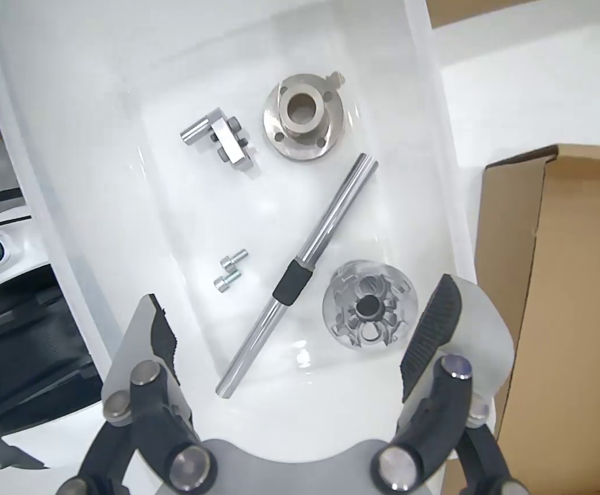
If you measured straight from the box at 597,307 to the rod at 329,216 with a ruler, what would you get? About 24.1 centimetres, straight-line.
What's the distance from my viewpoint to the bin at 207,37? The camera is 20.8 centimetres from the bin at 207,37.
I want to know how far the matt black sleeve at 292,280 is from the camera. About 21.8 centimetres.
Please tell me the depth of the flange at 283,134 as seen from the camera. The depth is 20.7 centimetres.
